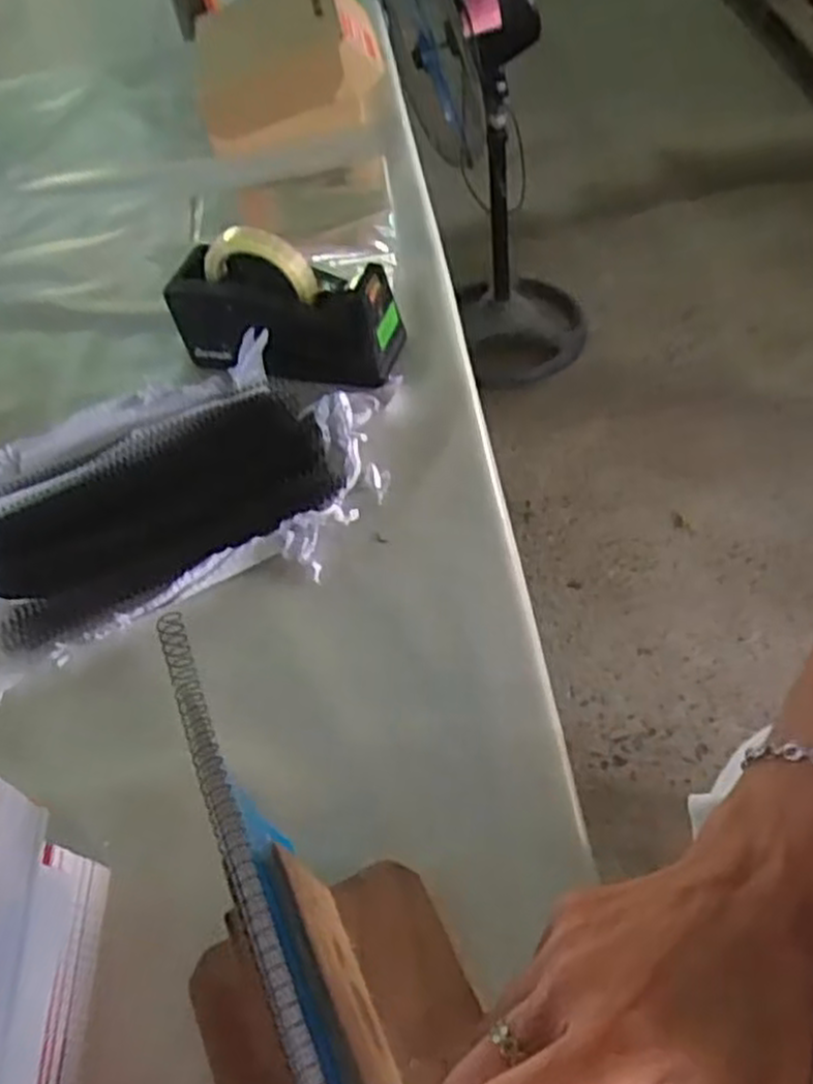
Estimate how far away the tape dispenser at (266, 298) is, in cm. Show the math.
Opposite edges: (165, 302), (404, 328)
Actual size ≈ 21.7 cm
Size in the image = √((404 − 165)² + (328 − 302)²) = 240 px
Focal length ≈ 830 px
Distance from the camera = focal length × actual size / size in the image = 830 × 21.7 / 240 = 75.0 cm
